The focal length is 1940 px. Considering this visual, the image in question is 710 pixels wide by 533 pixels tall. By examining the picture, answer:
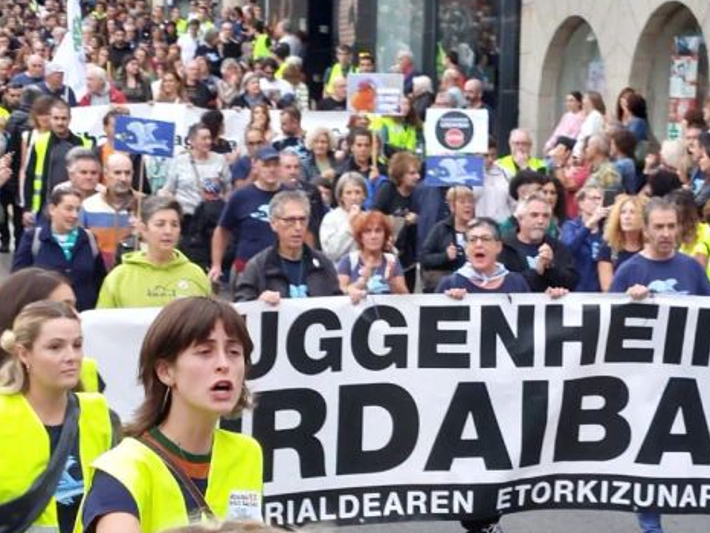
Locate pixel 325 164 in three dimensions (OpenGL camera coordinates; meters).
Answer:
(-0.25, 0.88, -16.69)

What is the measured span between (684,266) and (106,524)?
5.58 m

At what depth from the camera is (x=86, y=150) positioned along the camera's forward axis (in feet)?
41.4

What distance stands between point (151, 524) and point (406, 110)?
49.5 feet

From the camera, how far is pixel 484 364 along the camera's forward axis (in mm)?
8847

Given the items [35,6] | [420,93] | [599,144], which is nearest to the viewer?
[599,144]

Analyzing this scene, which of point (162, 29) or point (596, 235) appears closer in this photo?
point (596, 235)

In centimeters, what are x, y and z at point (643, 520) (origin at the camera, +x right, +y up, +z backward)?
(134, -118, -894)

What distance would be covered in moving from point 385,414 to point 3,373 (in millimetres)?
3728

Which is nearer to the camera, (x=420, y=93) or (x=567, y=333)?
(x=567, y=333)

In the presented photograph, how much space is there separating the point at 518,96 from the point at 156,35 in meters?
7.49

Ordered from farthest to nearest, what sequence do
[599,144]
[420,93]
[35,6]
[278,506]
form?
1. [35,6]
2. [420,93]
3. [599,144]
4. [278,506]

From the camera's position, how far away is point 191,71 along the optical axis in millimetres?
23519

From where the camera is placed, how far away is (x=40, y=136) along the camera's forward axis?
51.5 feet

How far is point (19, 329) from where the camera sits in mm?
5221

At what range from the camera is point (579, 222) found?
1334 centimetres

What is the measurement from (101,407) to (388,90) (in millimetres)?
14207

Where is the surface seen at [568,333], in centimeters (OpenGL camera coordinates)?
(99, -31, -892)

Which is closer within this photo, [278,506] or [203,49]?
[278,506]

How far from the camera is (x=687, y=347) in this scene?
29.4 ft

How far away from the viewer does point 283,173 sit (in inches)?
539

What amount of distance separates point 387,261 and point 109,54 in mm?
20145

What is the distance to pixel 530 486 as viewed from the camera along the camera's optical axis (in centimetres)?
891
